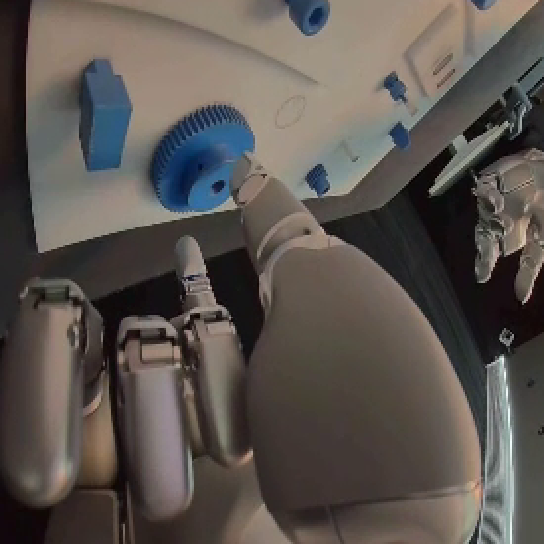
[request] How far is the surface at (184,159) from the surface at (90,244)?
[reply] 3 inches
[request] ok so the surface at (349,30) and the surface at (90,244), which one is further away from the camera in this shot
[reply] the surface at (90,244)
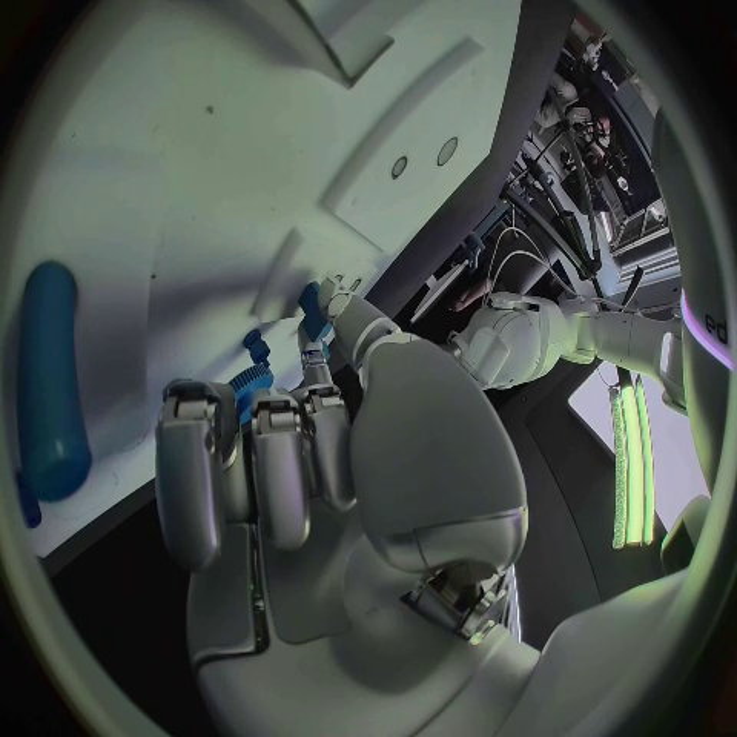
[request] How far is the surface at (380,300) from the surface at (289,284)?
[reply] 9 inches
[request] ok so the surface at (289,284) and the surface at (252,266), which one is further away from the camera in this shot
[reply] the surface at (289,284)
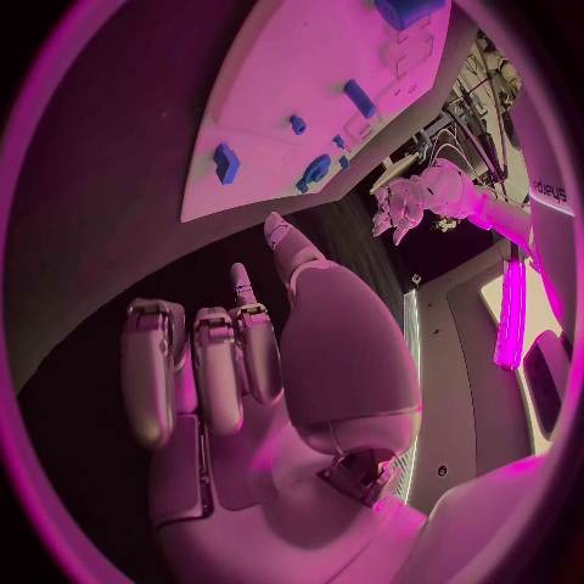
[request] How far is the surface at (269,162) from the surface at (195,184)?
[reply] 4 inches
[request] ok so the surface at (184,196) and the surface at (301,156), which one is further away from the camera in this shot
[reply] the surface at (301,156)
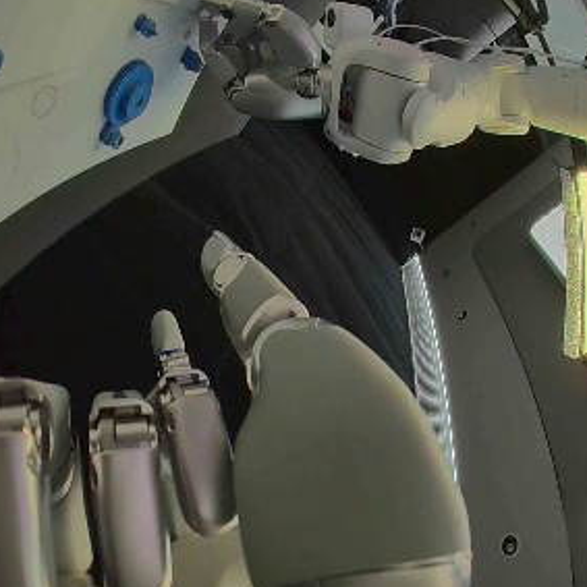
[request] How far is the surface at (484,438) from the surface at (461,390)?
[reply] 13 inches
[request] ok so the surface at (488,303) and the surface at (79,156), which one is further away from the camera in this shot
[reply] the surface at (488,303)
